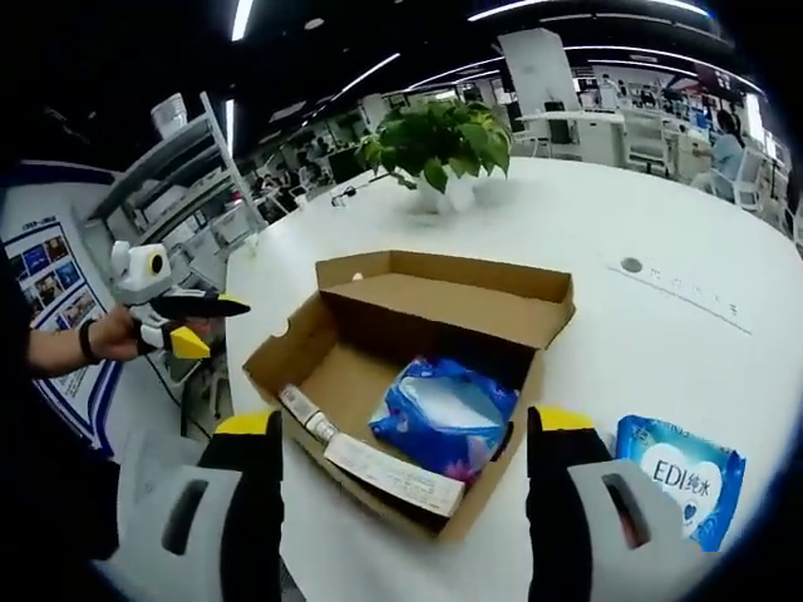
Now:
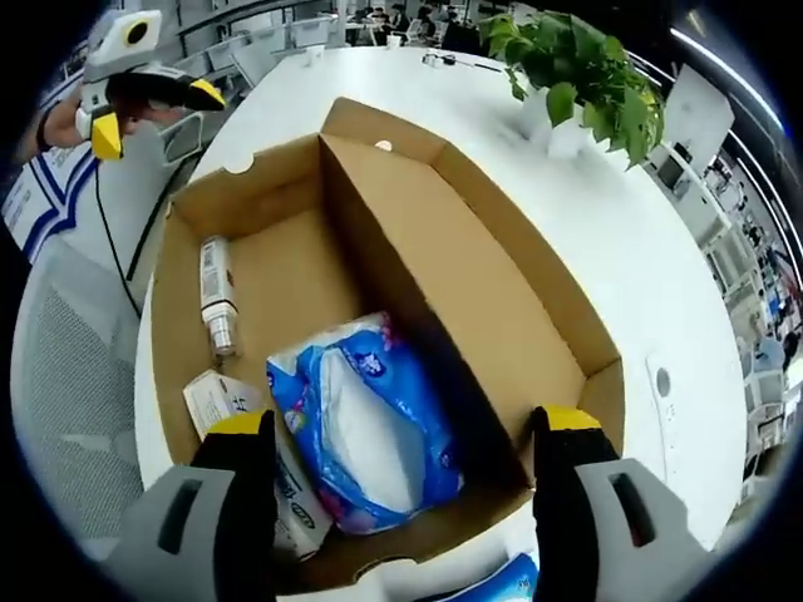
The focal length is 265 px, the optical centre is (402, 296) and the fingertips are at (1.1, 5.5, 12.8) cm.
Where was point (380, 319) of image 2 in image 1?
[418, 357]
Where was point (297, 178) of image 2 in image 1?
[321, 324]
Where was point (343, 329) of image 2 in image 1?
[401, 371]
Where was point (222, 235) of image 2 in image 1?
[291, 382]
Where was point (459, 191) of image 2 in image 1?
[419, 275]
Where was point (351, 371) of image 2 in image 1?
[419, 381]
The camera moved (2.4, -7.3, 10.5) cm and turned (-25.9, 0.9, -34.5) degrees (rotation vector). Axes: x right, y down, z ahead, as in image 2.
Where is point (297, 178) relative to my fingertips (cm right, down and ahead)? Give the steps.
Same point in image 1: (321, 324)
Lens distortion: too large to triangulate
Depth by eye ≈ 22.0 cm
Right of the camera ≈ -9.9 cm
Down from the camera ≈ -11.1 cm
From the fingertips = (right, down, depth) - fingertips = (-9.9, -11.1, 22.0) - (1.1, 5.5, 12.8) = (-11.0, -16.6, 9.2) cm
If I closed now, would that point be between the fingertips? no
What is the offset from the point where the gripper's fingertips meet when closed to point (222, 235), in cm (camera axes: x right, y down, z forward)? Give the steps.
Same point in image 1: (291, 382)
Lens distortion: too large to triangulate
Depth by eye ≈ 21.8 cm
Right of the camera ≈ -18.2 cm
Down from the camera ≈ -6.2 cm
From the fingertips = (right, down, depth) - fingertips = (-18.2, -6.2, 21.8) - (1.1, 5.5, 12.8) = (-19.3, -11.7, 9.0) cm
If I closed now, would that point be between the fingertips? no
